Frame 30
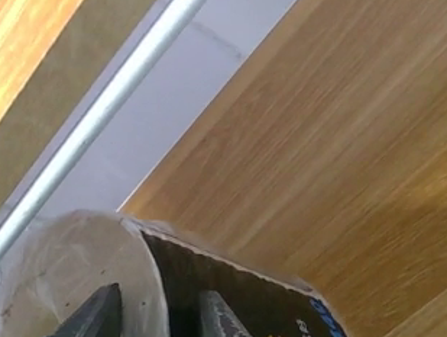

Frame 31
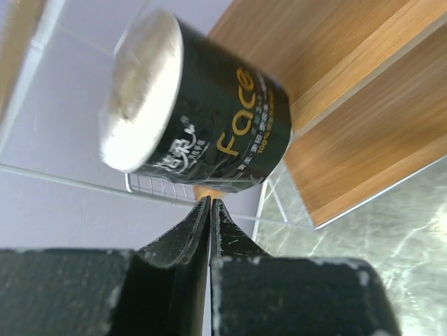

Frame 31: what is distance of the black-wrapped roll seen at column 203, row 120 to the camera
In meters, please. Its depth is about 0.150m.
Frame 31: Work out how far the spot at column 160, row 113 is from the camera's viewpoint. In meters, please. I'd estimate 0.142m.
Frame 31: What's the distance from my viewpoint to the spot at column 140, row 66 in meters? I'd estimate 0.163m.
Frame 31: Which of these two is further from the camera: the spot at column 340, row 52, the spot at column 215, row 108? The spot at column 340, row 52 is further away.
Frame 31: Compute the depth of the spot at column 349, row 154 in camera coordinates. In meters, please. 0.409m.
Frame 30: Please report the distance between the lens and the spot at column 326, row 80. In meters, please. I'd estimate 0.268m.
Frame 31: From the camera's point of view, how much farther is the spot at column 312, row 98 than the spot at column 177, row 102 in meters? 0.055m.
